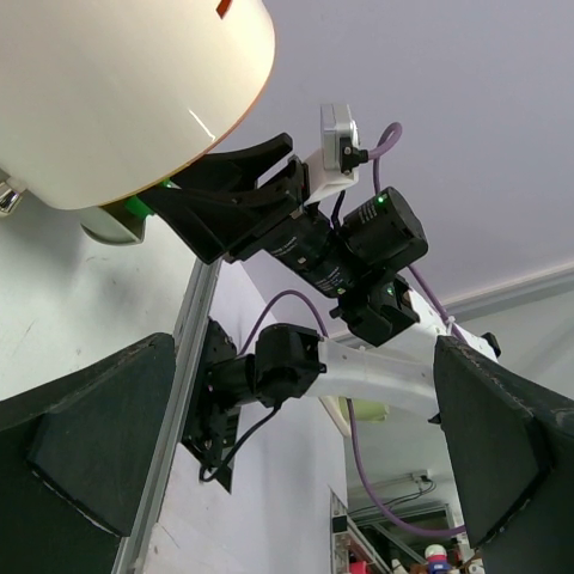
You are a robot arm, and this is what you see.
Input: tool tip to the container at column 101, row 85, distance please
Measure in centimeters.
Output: 22.3
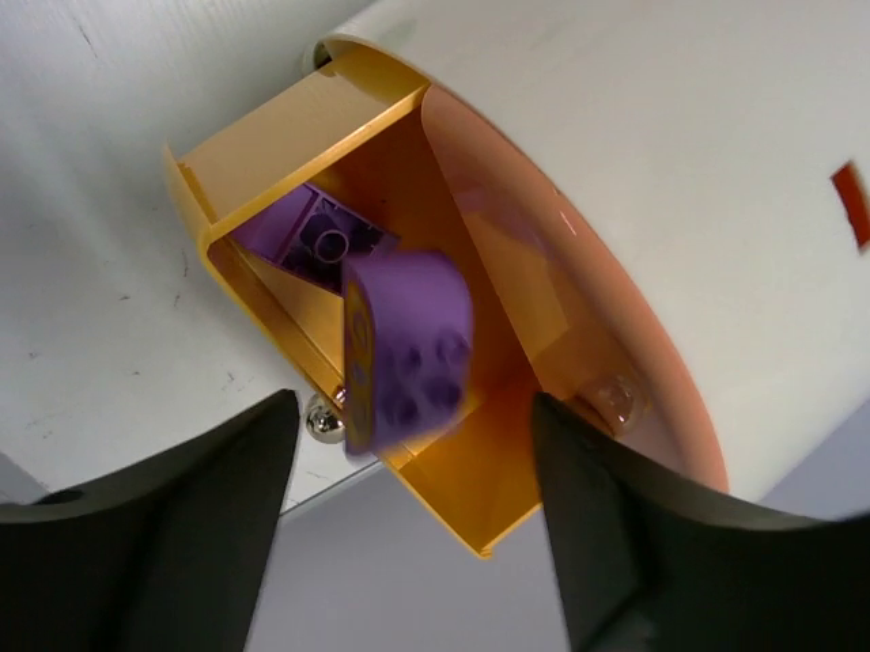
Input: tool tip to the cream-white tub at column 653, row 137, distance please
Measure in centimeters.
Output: 8.8
